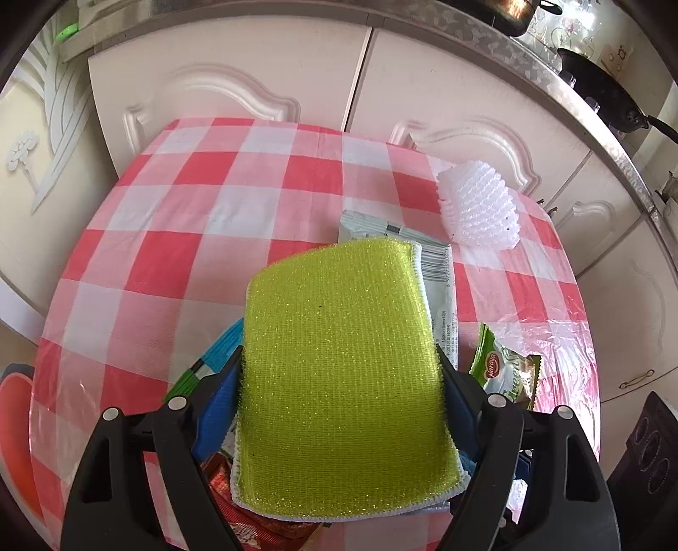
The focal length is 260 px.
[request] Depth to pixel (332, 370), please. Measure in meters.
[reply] 0.091 meters.
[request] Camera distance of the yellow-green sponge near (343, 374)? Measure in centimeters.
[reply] 9.0 centimeters.
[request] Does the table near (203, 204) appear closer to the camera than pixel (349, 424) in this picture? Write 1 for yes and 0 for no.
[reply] 0
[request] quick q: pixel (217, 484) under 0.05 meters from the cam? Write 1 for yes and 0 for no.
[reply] 0
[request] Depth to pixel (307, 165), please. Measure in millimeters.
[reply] 242 millimeters.
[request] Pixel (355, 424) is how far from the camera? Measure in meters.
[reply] 0.081 meters.
